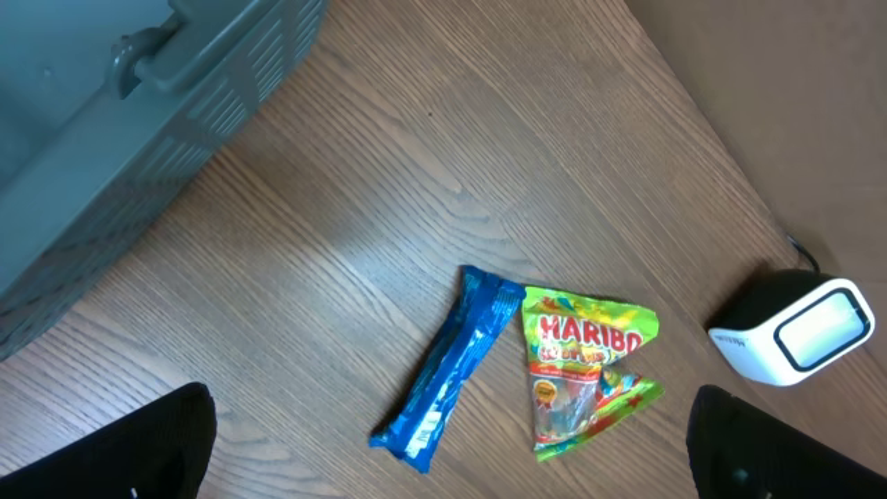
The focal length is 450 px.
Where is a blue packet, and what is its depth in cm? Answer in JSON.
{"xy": [491, 297], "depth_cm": 38.9}
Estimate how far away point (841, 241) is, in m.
0.488
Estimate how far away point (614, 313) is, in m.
0.428
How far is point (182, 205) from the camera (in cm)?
36.2
